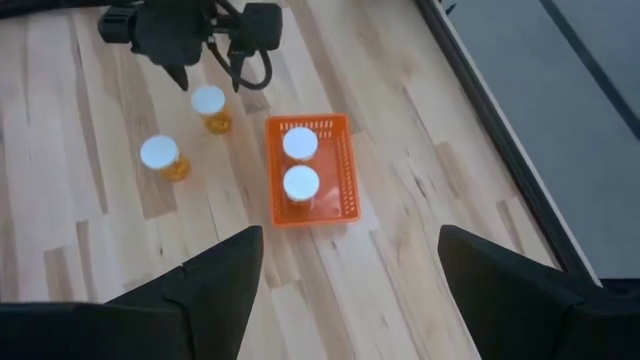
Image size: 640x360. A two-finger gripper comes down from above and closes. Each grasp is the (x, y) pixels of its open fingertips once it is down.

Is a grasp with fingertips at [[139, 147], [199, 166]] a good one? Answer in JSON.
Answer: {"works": true}

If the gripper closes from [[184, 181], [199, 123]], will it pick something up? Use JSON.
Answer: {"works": false, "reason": "slips"}

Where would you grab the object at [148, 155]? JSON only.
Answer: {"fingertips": [[147, 177], [186, 144]]}

